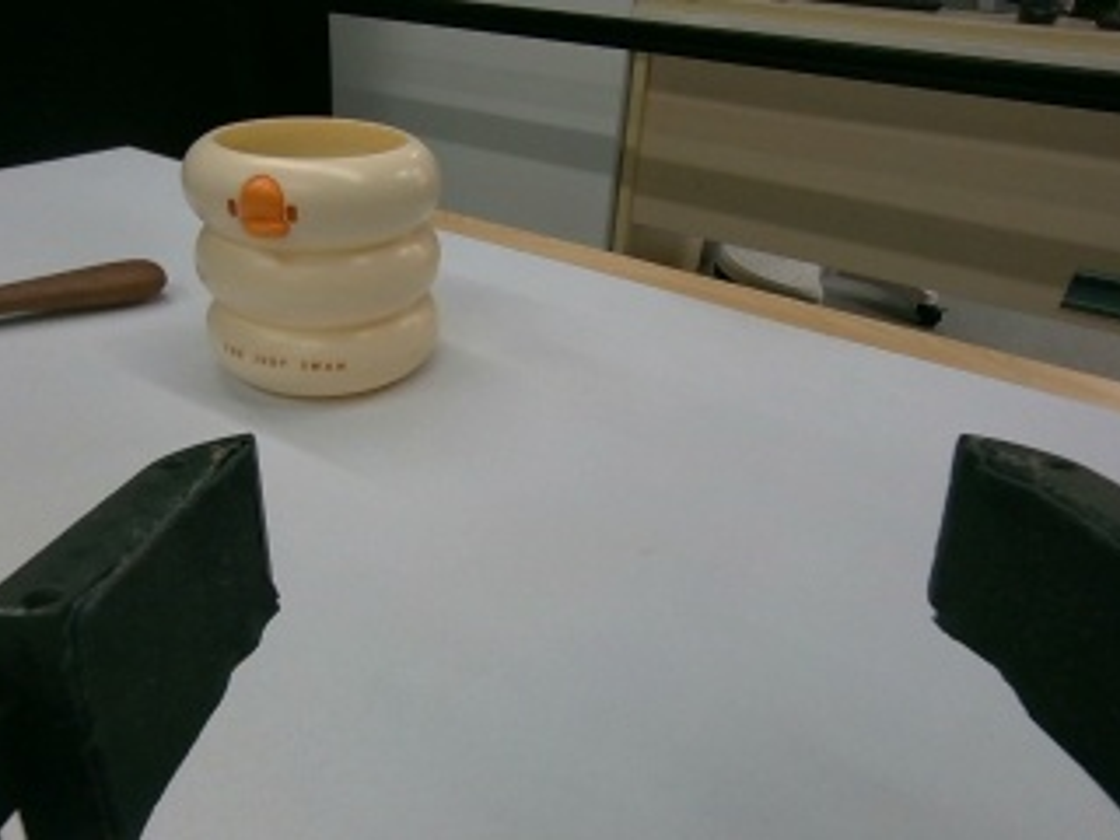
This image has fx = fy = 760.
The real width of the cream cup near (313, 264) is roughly 9.7 cm.
